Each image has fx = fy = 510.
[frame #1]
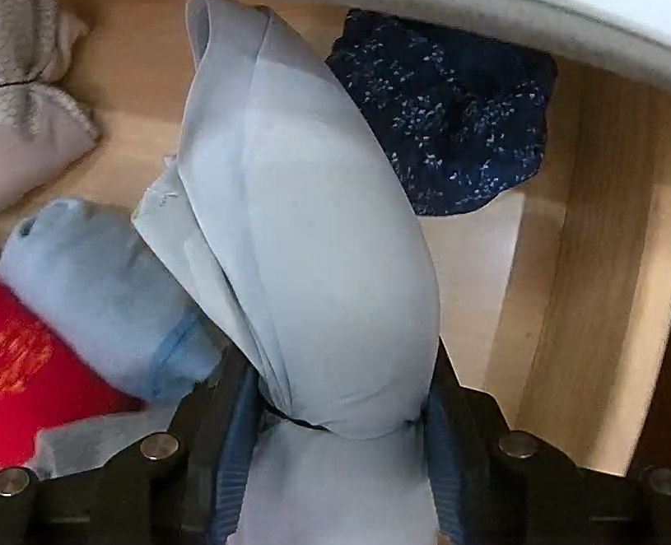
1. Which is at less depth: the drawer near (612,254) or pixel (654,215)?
pixel (654,215)
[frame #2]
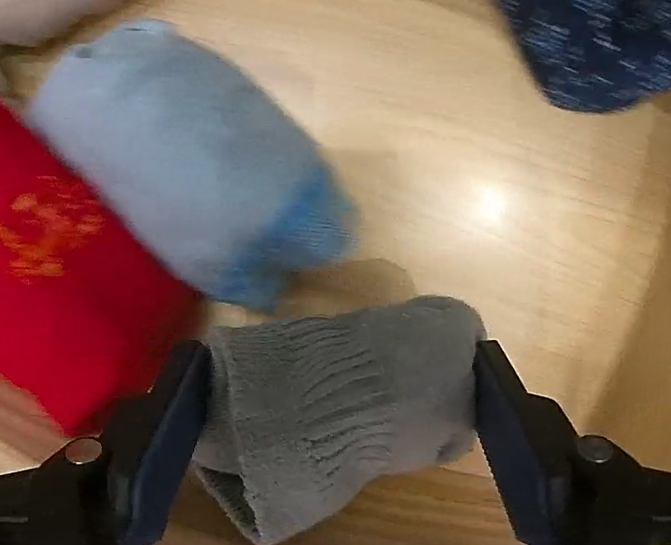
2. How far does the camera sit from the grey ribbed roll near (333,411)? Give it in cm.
around 10 centimetres
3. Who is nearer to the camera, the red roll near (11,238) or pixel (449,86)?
the red roll near (11,238)
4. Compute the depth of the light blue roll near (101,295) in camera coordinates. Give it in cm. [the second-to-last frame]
around 16 centimetres
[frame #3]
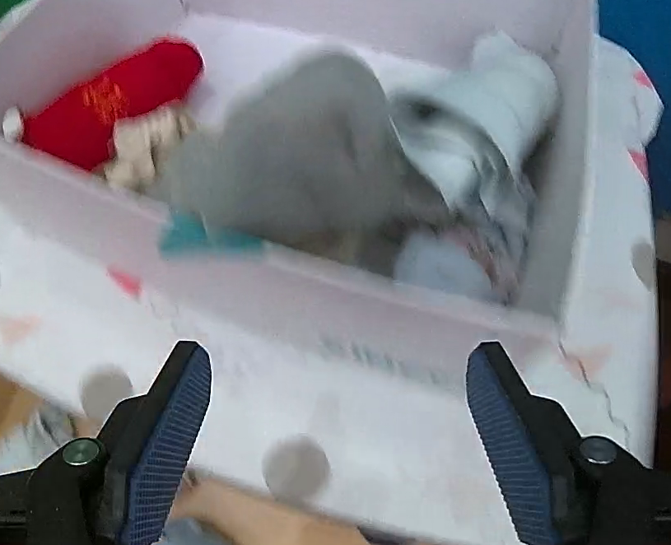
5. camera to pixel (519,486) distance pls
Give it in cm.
around 8 centimetres
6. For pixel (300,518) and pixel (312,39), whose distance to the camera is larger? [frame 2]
pixel (312,39)
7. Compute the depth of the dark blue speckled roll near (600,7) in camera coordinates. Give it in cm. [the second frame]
around 12 centimetres
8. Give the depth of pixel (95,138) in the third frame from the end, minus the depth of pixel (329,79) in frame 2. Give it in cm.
4 centimetres
